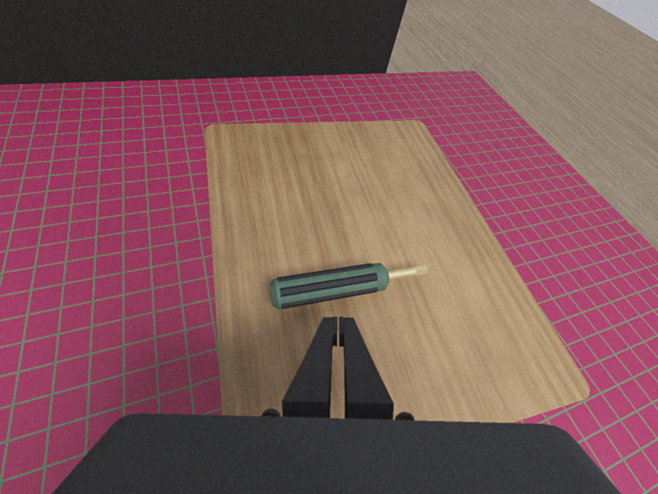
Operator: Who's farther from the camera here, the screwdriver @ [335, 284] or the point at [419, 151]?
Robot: In terms of distance to the camera, between the screwdriver @ [335, 284] and the point at [419, 151] the larger belongs to the point at [419, 151].
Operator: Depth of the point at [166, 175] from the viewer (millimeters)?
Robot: Along the camera's viewing axis, the point at [166, 175] is 256 mm out.
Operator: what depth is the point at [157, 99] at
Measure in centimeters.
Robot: Seen from the camera, the point at [157, 99] lies at a depth of 30.7 cm.
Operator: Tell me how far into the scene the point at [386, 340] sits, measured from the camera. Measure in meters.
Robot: From the lens, the point at [386, 340] is about 0.205 m away.
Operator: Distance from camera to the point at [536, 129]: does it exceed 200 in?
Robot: No
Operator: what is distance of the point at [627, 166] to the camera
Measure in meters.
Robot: The camera sees the point at [627, 166] at a depth of 1.851 m.
